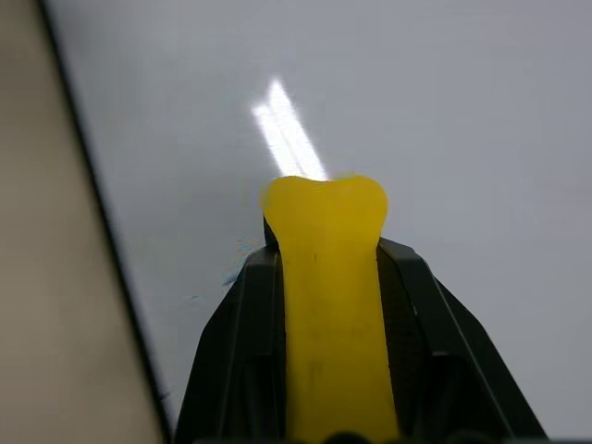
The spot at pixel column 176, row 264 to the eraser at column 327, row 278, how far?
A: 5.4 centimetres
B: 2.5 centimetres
A

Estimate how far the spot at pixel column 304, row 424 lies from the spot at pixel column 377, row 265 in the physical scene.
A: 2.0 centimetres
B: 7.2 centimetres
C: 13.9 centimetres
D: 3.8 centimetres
D

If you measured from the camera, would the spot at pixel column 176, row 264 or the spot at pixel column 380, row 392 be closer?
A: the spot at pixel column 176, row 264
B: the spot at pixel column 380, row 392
B

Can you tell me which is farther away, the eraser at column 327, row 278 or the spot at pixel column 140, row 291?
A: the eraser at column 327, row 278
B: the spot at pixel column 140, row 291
B

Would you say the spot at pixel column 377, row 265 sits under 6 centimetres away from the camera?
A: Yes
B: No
B

